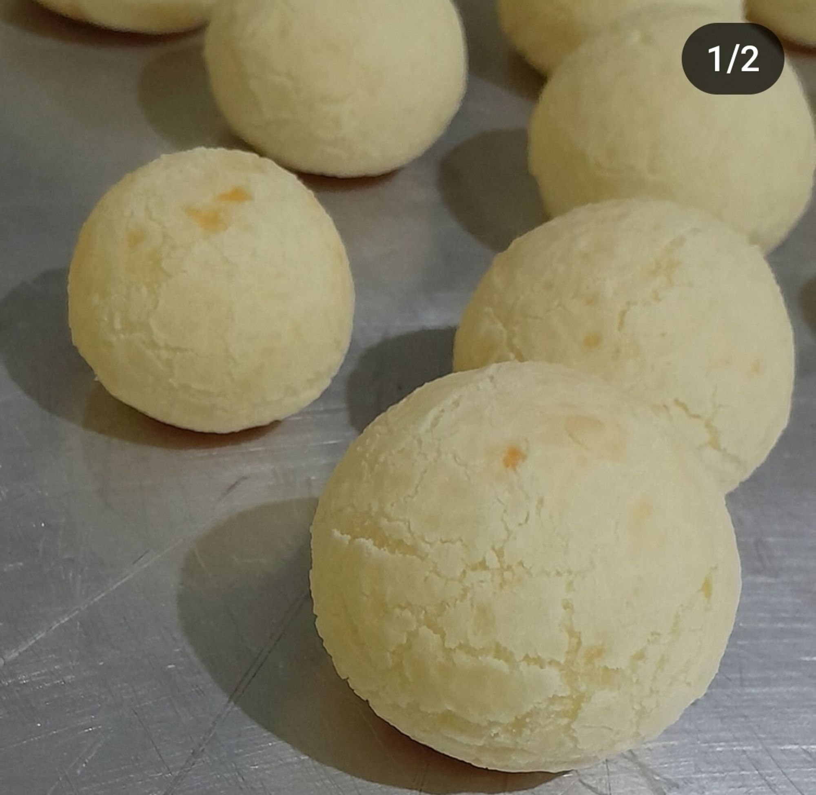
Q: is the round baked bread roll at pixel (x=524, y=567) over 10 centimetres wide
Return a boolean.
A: false
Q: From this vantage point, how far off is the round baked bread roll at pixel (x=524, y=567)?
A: ~0.194 metres
